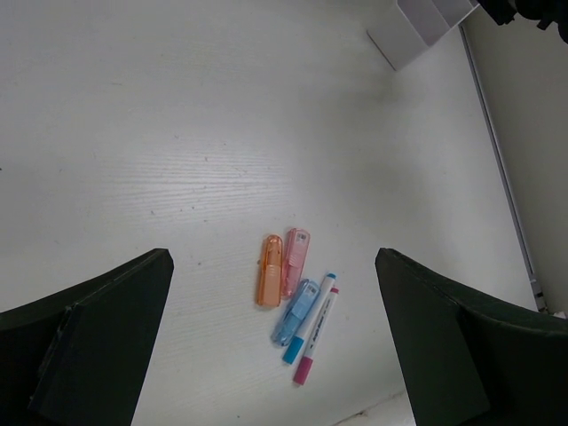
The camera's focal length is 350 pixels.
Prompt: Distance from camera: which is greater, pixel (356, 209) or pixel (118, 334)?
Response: Pixel (356, 209)

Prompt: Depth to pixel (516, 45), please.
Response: Roughly 72.4cm

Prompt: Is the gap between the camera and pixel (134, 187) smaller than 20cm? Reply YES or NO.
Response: NO

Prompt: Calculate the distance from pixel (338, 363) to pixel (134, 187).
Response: Roughly 31.7cm

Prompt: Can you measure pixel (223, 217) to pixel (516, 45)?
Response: Roughly 74.0cm

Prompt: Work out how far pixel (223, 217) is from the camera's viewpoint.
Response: Roughly 40.0cm

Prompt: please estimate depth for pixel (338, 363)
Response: Roughly 43.2cm

